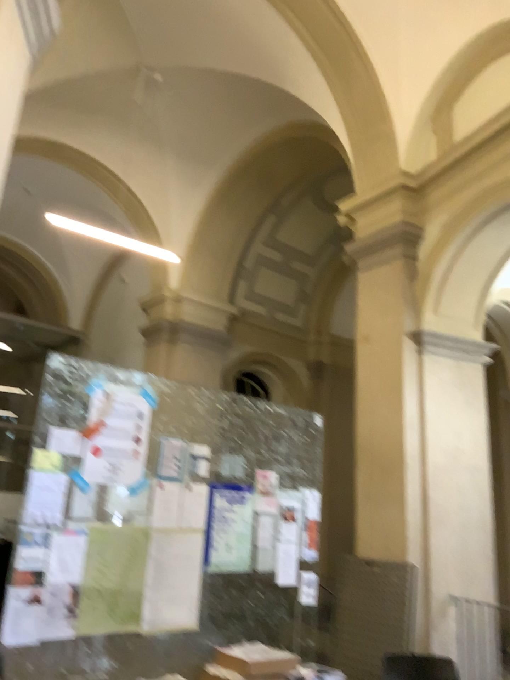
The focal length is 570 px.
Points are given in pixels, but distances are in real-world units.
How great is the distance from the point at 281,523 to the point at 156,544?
114cm

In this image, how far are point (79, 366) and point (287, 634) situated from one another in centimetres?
244

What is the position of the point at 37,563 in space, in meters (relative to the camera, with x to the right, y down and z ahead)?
(-1.25, 1.28, 3.24)

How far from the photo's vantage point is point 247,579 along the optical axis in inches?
165

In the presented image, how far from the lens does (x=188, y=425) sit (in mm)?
4109

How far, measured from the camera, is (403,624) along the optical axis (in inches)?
135

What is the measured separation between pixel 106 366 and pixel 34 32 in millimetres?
2120

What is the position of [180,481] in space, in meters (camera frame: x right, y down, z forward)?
(-0.53, 1.00, 3.98)

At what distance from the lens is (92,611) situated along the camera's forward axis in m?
3.40

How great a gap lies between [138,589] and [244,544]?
92 centimetres

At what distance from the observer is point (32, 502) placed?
3305 millimetres

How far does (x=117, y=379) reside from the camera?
12.5ft

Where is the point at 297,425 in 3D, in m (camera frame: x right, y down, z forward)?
(0.35, 0.73, 4.81)

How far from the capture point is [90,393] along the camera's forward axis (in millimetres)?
3627

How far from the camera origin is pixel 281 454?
4.64 meters

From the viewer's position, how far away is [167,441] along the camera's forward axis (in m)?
3.97
